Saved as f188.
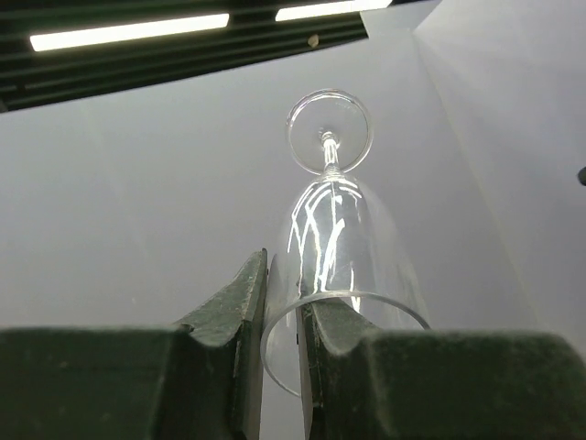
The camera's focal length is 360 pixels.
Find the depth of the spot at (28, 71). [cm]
211.6
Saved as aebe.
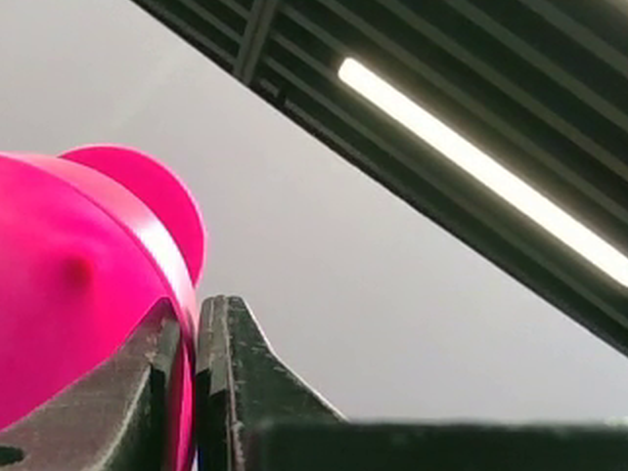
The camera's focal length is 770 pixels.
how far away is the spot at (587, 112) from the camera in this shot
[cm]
234.4
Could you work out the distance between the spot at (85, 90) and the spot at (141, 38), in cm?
8.8
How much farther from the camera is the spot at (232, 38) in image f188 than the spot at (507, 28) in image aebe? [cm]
55.4
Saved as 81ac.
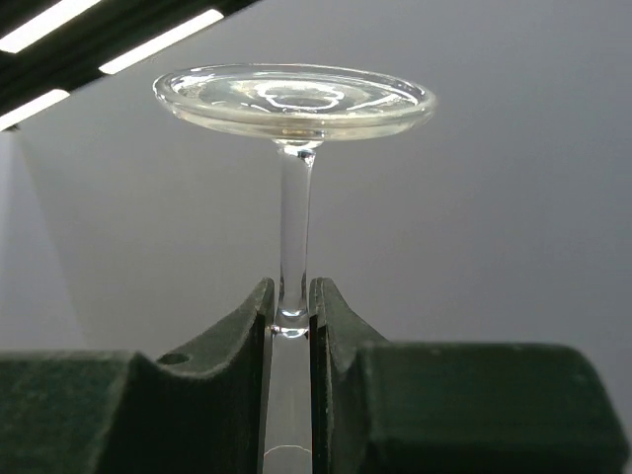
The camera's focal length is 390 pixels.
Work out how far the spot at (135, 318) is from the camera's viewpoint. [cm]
86.0
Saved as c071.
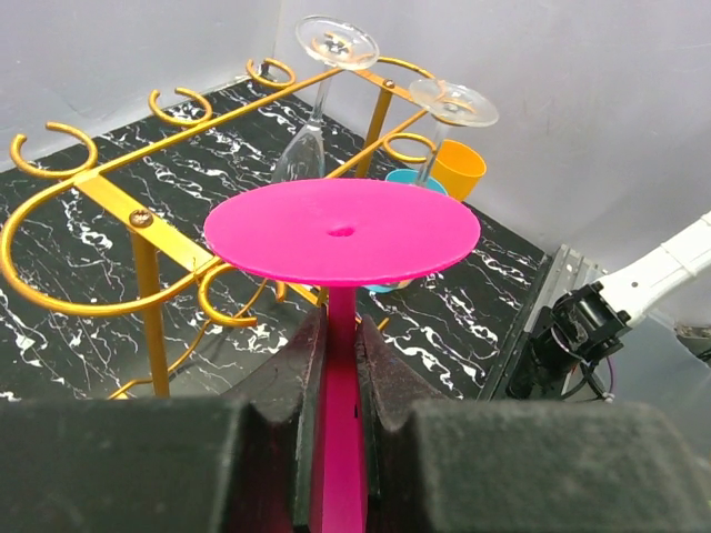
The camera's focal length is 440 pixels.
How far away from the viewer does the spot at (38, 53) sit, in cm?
57.3
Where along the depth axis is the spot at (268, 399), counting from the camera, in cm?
7.9
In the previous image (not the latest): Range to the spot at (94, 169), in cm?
82.2
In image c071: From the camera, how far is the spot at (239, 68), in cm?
91.5
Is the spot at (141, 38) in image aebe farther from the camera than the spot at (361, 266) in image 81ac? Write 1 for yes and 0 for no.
1
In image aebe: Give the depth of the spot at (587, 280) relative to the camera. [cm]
285.5
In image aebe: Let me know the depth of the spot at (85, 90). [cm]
75.6
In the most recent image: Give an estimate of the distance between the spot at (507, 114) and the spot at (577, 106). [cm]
11.1
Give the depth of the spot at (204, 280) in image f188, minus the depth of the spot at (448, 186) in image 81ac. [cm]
9.4
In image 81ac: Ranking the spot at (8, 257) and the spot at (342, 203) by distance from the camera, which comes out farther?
spot at (8, 257)
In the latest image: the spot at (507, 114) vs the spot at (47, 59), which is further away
spot at (507, 114)
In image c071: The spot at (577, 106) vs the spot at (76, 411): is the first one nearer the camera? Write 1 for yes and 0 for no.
0
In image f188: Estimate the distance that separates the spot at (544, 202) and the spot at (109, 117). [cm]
93.4
